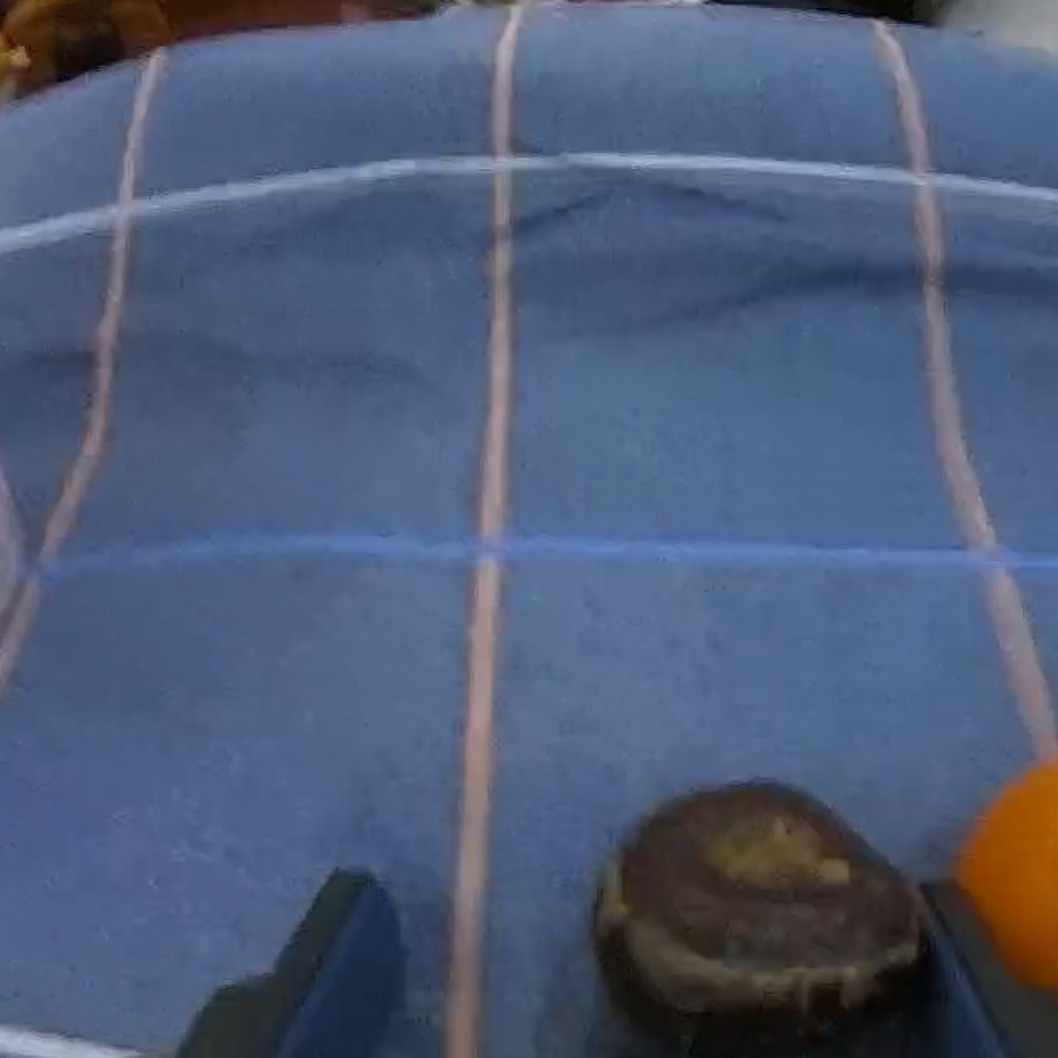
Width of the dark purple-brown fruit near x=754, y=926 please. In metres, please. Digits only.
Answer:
0.034
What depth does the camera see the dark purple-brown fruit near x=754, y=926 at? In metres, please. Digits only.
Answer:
0.100
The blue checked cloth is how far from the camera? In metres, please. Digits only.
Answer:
0.183
